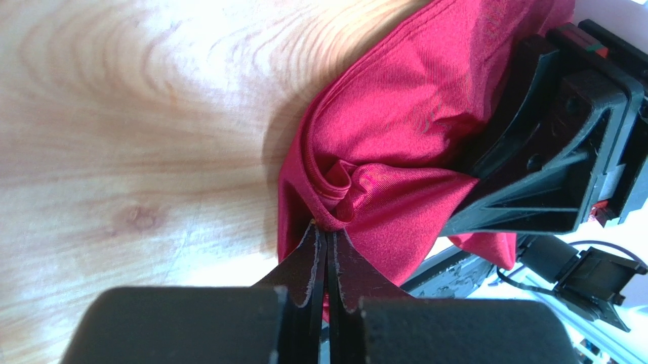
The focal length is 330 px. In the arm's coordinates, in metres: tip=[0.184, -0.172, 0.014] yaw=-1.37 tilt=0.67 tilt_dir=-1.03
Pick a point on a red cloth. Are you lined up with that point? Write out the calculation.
Red cloth: at (392, 118)
Going straight down, the gripper lands at: (313, 213)
Error right in the image ≈ 0.039 m
Error up in the image ≈ 0.041 m
Image right, in the arm's axes = (cos(yaw), sin(yaw)) = (cos(-1.37), sin(-1.37)) = (0.199, -0.980)
Image up, in the arm's axes = (-sin(yaw), cos(yaw)) = (0.980, 0.199)
Move = error right × image right + error up × image up = 0.039 × (0.199, -0.980) + 0.041 × (0.980, 0.199) = (0.048, -0.030) m
Target = tip + move = (0.184, -0.172) + (0.048, -0.030) = (0.232, -0.202) m
Length of the move = √(0.048² + (-0.030)²) = 0.057 m
Lined up (within 0.02 m)? 0.057 ≥ 0.02, so no
